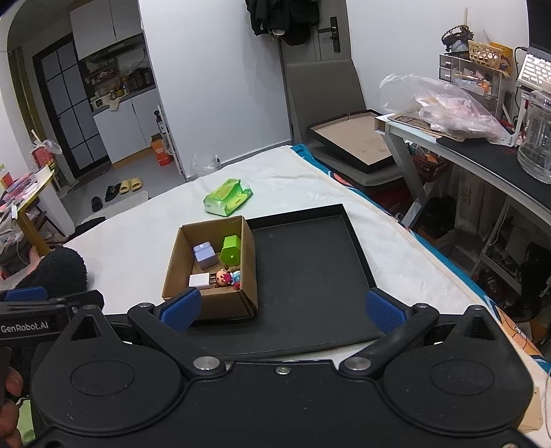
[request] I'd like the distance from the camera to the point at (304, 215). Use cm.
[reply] 62.5 cm.
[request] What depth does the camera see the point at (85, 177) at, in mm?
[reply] 2489 mm.
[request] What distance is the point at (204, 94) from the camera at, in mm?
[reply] 1503 mm.
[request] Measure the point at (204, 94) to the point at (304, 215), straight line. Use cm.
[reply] 136.1 cm.
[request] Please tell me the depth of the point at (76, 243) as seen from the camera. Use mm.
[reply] 733 mm.
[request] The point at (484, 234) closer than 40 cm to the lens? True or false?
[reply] False.
